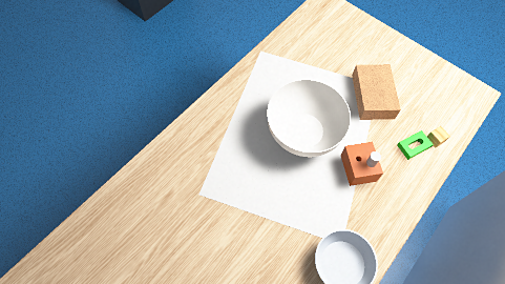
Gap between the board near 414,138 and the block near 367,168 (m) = 0.080
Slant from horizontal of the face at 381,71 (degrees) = 0
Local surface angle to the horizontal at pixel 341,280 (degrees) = 1
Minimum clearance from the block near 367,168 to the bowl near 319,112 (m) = 0.013
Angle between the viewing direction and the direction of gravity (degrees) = 25
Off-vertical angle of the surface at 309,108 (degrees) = 55
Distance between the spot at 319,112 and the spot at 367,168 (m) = 0.195
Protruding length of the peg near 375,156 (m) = 0.037
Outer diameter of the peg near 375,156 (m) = 0.023
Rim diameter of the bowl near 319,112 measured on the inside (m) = 0.192
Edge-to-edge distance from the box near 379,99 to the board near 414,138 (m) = 0.060
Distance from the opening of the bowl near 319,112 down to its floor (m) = 0.082
